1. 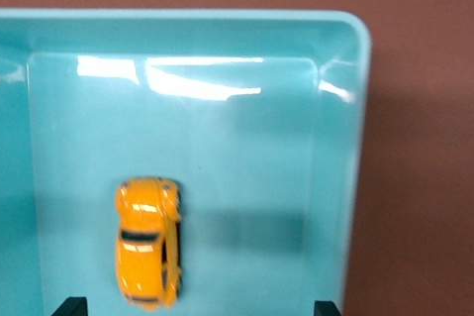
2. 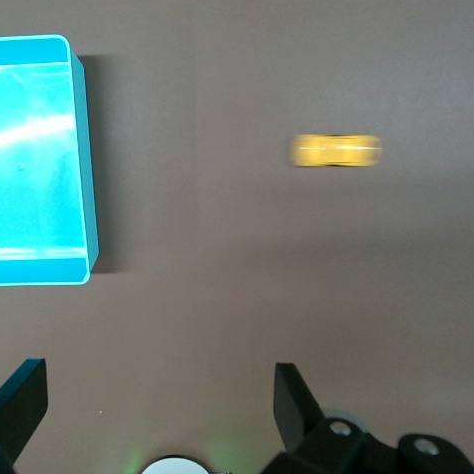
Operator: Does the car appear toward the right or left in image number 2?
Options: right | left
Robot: right
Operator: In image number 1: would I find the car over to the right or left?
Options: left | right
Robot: left
